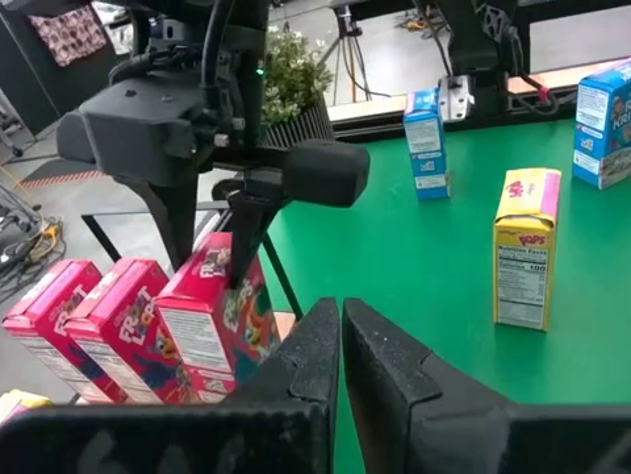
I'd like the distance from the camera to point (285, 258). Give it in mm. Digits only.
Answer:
563
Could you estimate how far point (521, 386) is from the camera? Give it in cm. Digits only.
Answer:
34.6
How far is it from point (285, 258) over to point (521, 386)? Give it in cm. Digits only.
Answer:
31.2
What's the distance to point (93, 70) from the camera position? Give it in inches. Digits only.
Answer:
212.8
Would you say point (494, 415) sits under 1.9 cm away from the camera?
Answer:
no
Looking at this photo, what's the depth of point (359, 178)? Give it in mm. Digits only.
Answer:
232
